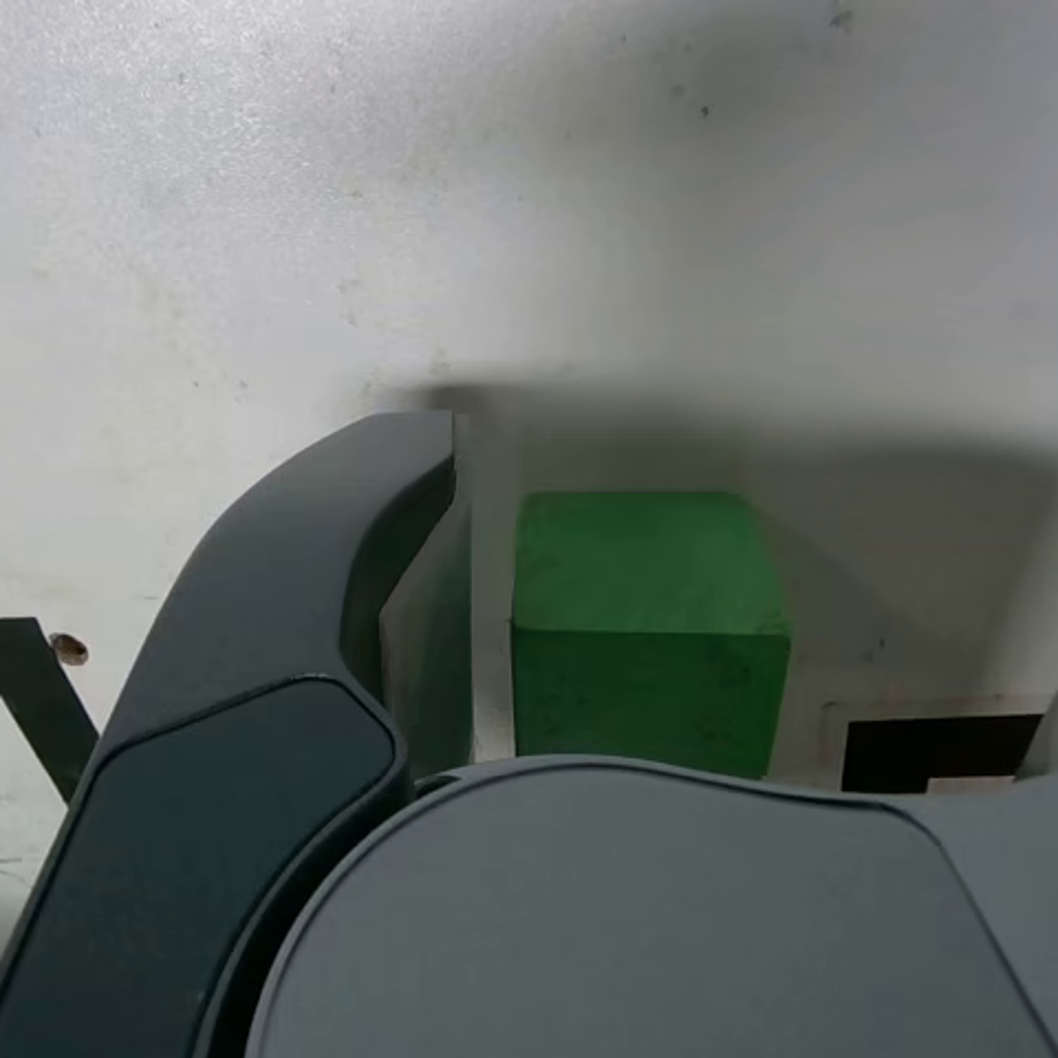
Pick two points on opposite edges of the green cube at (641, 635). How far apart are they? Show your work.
Actual span ≈ 3.6 cm
Edge pixels: (514, 635), (787, 635)
Span in pixels = 787 − 514 = 273 px
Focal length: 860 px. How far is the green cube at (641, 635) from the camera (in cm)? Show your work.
Distance from the camera = focal length × actual span / span in pixels = 860 × 3.6 / 273 = 11.3 cm
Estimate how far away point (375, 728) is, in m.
0.07
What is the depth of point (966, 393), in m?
0.13
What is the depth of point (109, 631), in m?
0.19
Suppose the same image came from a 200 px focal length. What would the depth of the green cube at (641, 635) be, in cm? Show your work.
Distance from the camera = focal length × actual span / span in pixels = 200 × 3.6 / 273 = 2.6 cm
